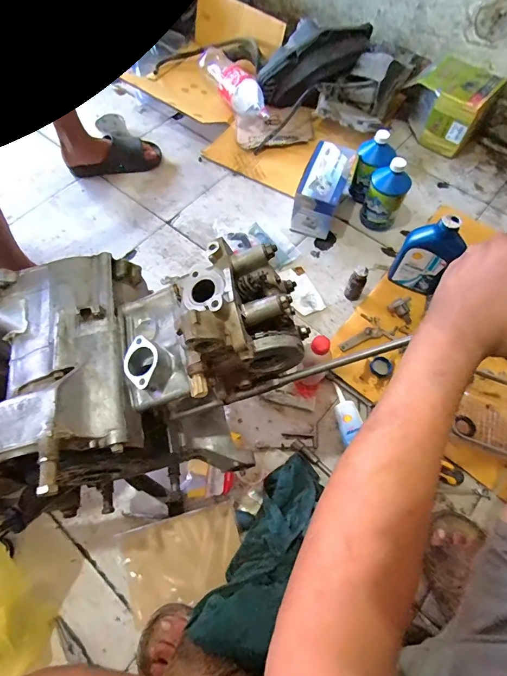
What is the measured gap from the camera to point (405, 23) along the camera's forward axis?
1051 mm

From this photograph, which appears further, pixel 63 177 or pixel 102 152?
pixel 63 177

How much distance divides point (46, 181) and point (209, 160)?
46.8cm

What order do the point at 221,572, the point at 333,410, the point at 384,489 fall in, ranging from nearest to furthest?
1. the point at 384,489
2. the point at 221,572
3. the point at 333,410

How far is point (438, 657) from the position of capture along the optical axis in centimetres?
33.4

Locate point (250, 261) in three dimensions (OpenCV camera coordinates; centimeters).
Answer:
(-0.3, -7.5, 36.2)

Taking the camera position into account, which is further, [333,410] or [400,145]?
[400,145]

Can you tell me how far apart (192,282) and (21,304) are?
0.685 feet

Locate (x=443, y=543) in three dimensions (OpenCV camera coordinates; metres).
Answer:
(0.303, 0.328, 0.587)

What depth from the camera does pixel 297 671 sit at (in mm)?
198

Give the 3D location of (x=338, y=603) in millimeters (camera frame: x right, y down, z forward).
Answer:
(49, 154, 213)

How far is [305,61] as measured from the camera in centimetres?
107.2

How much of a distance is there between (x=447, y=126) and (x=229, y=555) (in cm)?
116.7

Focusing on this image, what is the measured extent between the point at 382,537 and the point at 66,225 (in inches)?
40.20

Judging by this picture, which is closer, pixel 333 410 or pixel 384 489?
pixel 384 489

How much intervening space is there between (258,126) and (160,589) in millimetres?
1169

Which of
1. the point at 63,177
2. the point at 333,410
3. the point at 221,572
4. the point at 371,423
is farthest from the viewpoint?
the point at 63,177

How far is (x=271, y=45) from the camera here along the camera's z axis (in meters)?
1.154

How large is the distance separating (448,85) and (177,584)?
1.293 meters

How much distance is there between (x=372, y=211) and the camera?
0.880 m

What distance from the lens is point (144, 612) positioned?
576 millimetres

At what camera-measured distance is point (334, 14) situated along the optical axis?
114.9cm

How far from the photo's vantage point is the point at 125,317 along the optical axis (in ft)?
1.314
